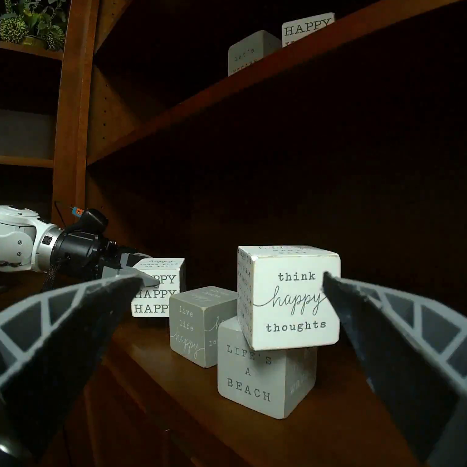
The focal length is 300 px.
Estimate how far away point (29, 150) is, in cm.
85.9
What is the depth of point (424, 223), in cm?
36.6
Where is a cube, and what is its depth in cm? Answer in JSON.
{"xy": [267, 382], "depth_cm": 25.3}
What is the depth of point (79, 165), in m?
0.62
